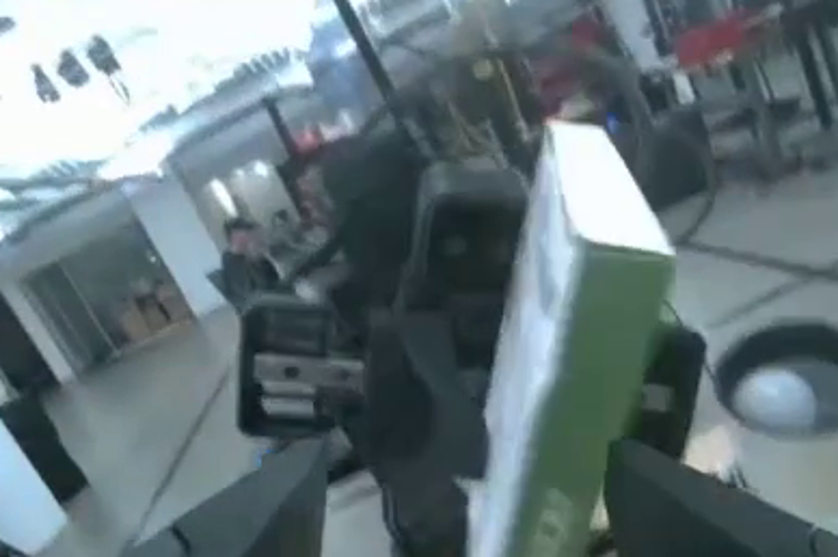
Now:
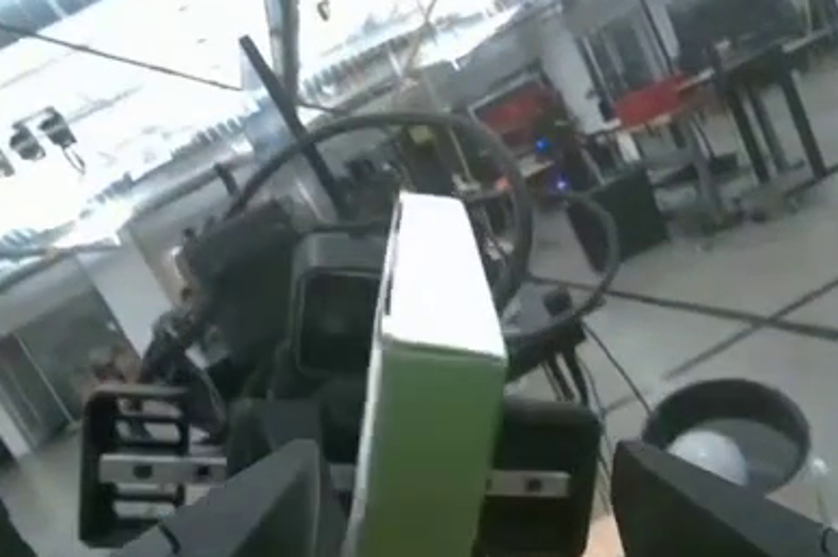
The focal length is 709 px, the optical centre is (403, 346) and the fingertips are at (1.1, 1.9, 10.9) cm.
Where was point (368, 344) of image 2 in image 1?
[506, 259]
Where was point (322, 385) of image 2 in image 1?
[449, 299]
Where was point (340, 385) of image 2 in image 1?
[466, 299]
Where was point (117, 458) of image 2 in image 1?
[268, 359]
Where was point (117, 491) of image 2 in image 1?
[265, 390]
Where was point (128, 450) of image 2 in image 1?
[276, 352]
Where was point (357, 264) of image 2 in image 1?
[483, 189]
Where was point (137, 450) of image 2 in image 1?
[283, 352]
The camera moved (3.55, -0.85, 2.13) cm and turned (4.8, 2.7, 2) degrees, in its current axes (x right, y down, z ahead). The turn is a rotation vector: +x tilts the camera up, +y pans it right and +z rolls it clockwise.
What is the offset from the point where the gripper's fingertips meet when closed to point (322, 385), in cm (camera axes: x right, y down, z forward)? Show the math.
In image 1: (449, 299)
Lens distortion: small
Corrected for the turn = (449, 299) rotated by (-4.8, -2.7, -2) degrees = (415, 358)
Shift in x = 415 - 322 = 93 px
Pixels from centre = 415 - 403 = 12 px
Depth = (focal length * move right - pixels from centre * move ahead) / shift = (709 * 3.55 - 12 * 2.13) / 93 = (2516.95 - 25.56) / 93 = 2491.39 / 93 = 26.8 cm
Right of the camera = (x - centre x) * depth / focal length = (322 - 403) * 26.8 / 709 = -3.1 cm
Down from the camera = (y - centre y) * depth / focal length = (385 - 346) * 26.8 / 709 = 1.5 cm
Offset = (right, down, depth) - fingertips = (-3.1, 1.5, 26.8) - (1.1, 1.9, 10.9) = (-4.2, -0.4, 15.9) cm
Between the fingers? no
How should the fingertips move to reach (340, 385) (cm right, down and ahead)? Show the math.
In image 1: (466, 299)
Lens distortion: small
Corrected for the turn = (466, 299) rotated by (-4.8, -2.7, -2) degrees = (432, 357)
Shift in x = 432 - 340 = 92 px
Pixels from centre = 432 - 403 = 29 px
Depth = (focal length * move right - pixels from centre * move ahead) / shift = (709 * 3.55 - 29 * 2.13) / 92 = (2516.95 - 61.77) / 92 = 2455.18 / 92 = 26.7 cm
Right of the camera = (x - centre x) * depth / focal length = (340 - 403) * 26.7 / 709 = -2.4 cm
Down from the camera = (y - centre y) * depth / focal length = (385 - 346) * 26.7 / 709 = 1.5 cm
Offset = (right, down, depth) - fingertips = (-2.4, 1.5, 26.7) - (1.1, 1.9, 10.9) = (-3.5, -0.4, 15.8) cm
Between the fingers? no
